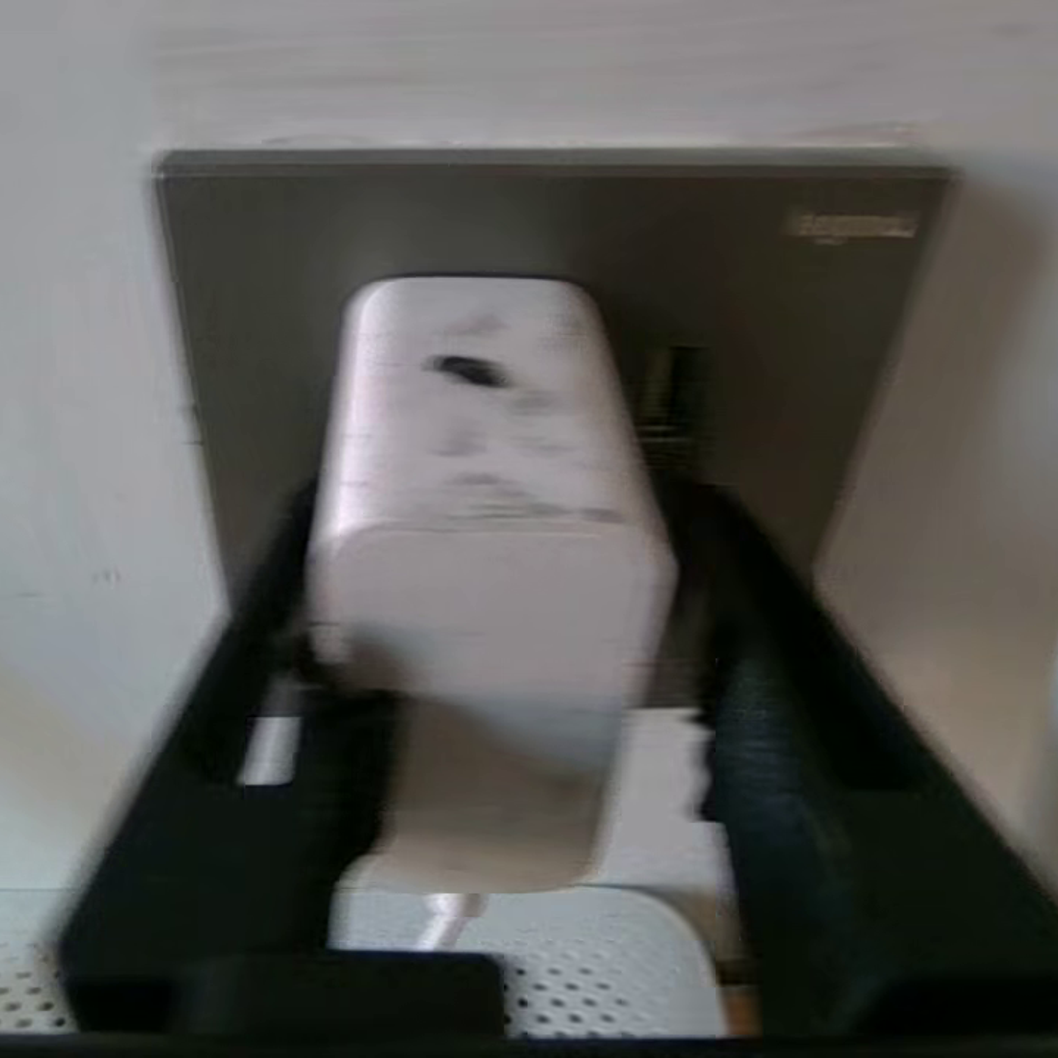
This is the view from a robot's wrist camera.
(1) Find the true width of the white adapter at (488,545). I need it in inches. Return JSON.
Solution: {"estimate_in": 1.3}
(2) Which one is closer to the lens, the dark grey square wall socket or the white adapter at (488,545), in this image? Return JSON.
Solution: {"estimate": "white adapter"}
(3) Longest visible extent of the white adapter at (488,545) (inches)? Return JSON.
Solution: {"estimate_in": 2.8}
